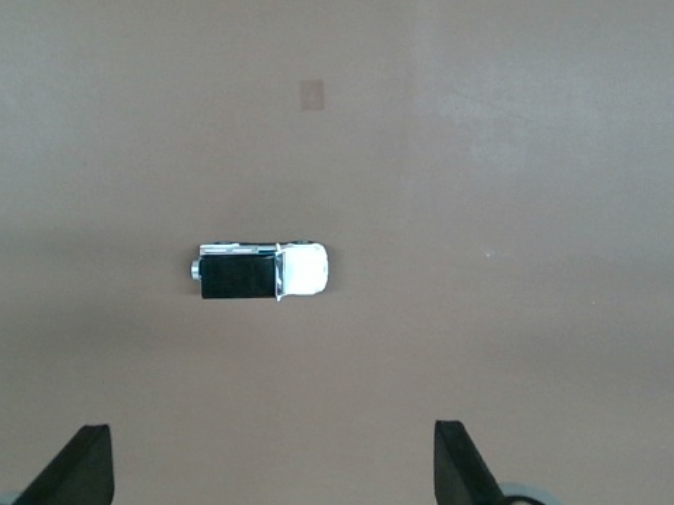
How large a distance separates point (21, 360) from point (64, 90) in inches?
11.10

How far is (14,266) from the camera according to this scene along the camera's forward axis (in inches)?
21.21

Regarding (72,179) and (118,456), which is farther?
(118,456)

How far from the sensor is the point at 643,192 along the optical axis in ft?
1.902

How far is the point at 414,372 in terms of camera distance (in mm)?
595

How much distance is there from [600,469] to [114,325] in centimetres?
55.5

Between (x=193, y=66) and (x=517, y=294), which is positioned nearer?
(x=193, y=66)

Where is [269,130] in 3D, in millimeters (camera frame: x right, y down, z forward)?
(-68, -122, 538)

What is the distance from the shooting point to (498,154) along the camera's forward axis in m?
0.561

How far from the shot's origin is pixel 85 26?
0.504 m

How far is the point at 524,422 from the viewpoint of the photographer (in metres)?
0.615

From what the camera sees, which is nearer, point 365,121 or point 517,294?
point 365,121

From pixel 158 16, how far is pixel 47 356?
365 mm

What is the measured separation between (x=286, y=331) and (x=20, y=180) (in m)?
0.309

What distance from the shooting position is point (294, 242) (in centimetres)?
56.0

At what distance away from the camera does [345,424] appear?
0.599 m

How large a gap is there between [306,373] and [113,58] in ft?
1.230

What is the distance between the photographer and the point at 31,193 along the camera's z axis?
20.78 inches

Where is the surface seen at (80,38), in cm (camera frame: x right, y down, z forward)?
(-24.9, -20.8, 50.6)

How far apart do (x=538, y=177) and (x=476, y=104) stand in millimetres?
100

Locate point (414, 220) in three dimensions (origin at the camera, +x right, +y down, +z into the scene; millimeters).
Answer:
(79, -34, 566)
